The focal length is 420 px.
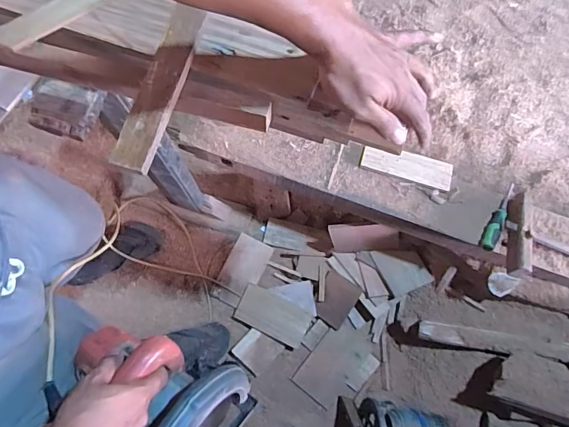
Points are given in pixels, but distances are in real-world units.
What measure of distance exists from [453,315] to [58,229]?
2.996 feet

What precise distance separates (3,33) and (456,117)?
1.245m

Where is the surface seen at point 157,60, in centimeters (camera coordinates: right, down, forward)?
(-13.9, -16.8, 46.6)

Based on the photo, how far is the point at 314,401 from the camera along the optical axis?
3.756 feet

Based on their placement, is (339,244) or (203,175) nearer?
(339,244)

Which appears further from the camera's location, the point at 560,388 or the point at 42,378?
the point at 560,388

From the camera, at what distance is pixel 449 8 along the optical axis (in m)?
1.509

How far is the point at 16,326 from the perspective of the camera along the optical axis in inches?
17.53

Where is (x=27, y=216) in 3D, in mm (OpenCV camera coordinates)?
(-322, 4, 530)

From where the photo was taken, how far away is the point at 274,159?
100.6 centimetres

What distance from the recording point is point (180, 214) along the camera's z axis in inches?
51.16

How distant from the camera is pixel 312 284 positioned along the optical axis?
122.2 centimetres

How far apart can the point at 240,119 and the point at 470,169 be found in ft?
3.387

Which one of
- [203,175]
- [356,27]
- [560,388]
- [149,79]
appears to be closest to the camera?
[356,27]

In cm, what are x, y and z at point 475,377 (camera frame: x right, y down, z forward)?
(47.3, 40.6, 103.6)

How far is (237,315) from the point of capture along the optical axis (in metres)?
1.204

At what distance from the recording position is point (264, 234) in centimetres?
127.4

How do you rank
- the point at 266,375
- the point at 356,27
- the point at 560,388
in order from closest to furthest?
the point at 356,27 < the point at 560,388 < the point at 266,375

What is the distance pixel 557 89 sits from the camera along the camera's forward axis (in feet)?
4.512

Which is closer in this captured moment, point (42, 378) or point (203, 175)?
point (42, 378)

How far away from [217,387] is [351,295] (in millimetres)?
702

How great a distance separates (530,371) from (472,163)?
2.090ft

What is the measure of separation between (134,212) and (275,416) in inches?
28.32
